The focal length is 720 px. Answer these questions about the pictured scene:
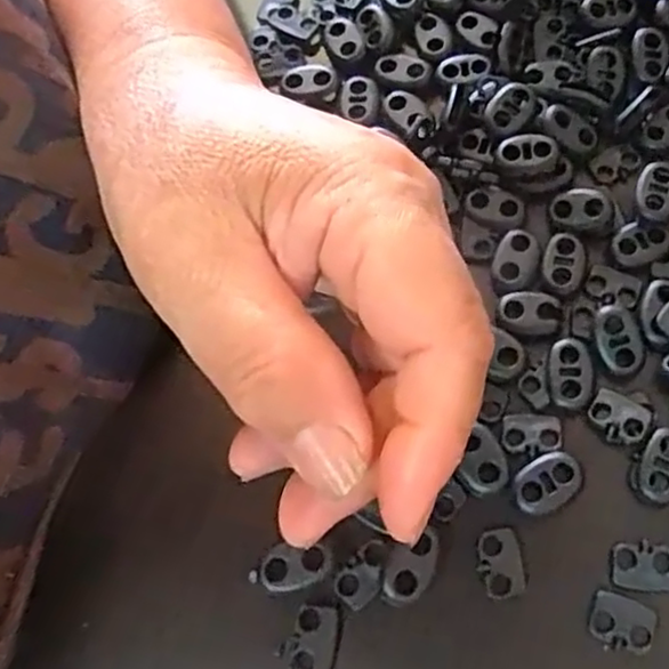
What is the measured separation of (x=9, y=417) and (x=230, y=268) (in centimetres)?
9.0

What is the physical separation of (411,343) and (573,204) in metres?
0.108

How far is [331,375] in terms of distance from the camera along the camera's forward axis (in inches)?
5.90

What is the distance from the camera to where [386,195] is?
144 mm

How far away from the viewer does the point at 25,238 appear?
0.215 meters

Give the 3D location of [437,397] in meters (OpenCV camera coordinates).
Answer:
(0.021, 0.012, 0.140)

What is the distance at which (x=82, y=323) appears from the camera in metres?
0.228

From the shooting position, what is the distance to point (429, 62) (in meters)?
0.251

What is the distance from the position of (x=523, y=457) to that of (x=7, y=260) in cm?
14.8

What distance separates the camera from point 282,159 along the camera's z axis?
15.1 cm

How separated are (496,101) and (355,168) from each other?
107 millimetres

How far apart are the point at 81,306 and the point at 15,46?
2.80 inches

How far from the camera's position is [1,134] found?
0.665 ft

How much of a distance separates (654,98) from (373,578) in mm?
174

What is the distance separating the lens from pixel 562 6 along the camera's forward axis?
238 mm

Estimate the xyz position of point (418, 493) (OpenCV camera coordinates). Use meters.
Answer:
(0.018, 0.031, 0.148)

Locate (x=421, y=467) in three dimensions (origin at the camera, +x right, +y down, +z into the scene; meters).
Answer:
(0.019, 0.025, 0.146)

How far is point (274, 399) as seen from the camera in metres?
0.150
